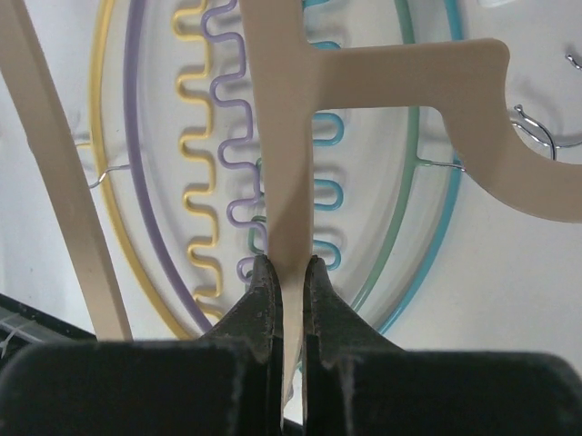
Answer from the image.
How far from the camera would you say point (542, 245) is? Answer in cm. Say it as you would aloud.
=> Twenty-five centimetres
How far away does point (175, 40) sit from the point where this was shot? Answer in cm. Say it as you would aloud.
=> Thirty-one centimetres
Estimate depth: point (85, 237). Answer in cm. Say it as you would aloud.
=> Seventeen centimetres
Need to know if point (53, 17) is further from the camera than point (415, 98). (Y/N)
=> Y
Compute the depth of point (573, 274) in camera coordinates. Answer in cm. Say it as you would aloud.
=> Twenty-five centimetres
